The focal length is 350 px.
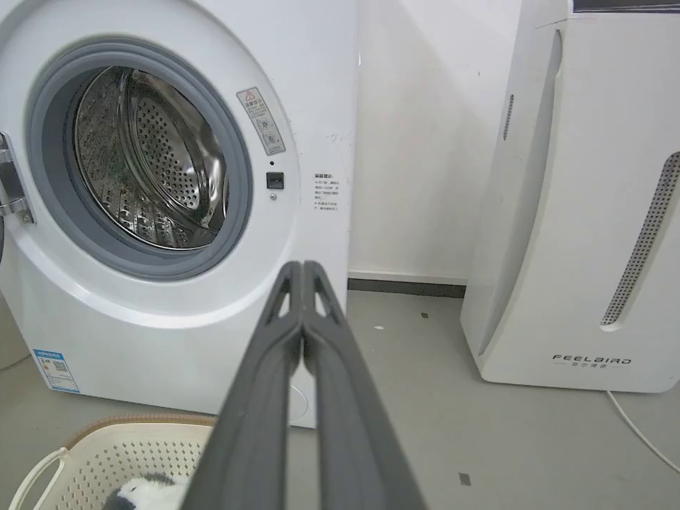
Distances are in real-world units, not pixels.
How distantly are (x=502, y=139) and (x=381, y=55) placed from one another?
337mm

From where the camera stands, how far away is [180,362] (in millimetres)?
576

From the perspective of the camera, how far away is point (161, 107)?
2.479 ft

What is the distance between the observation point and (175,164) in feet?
2.68

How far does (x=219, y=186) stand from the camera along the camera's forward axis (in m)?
0.81

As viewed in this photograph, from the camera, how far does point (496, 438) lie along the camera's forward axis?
2.201ft

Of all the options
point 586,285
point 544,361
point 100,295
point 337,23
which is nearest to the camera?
point 337,23

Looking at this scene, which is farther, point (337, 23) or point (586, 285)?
point (586, 285)

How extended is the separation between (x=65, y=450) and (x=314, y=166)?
50.5 cm

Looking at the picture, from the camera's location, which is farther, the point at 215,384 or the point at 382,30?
the point at 382,30

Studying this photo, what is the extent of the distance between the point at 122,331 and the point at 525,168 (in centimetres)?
72.1

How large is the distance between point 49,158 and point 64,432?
515mm

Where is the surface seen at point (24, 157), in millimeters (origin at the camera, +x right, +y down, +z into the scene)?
(-458, -143, 447)

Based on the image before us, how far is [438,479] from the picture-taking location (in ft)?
1.95

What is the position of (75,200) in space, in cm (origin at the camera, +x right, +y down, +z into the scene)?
(-42.3, -8.9, 50.9)

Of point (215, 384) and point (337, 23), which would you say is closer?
point (337, 23)

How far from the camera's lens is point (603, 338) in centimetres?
68.5

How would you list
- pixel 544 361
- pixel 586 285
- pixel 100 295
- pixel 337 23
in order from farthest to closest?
pixel 544 361
pixel 586 285
pixel 100 295
pixel 337 23

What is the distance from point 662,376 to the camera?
2.367 feet

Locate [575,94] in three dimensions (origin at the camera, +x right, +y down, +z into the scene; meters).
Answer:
(0.322, -0.220, 0.504)

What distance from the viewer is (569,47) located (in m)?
0.48

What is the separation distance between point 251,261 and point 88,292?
303 millimetres

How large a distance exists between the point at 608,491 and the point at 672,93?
602 millimetres
